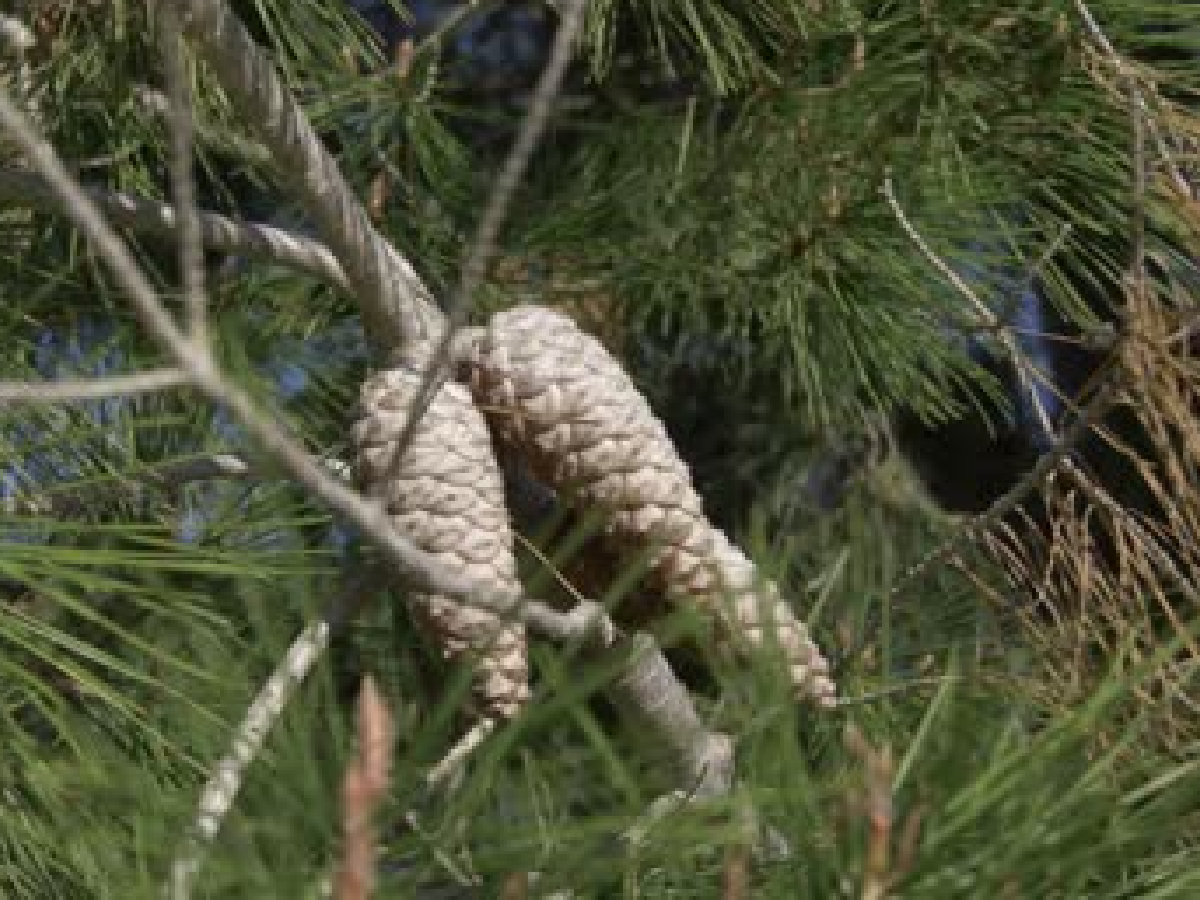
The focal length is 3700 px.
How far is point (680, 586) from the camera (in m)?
0.687
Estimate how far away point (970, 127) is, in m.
0.893
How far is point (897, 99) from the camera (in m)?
0.898
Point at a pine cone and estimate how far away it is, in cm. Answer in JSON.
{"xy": [627, 474], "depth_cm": 68.4}
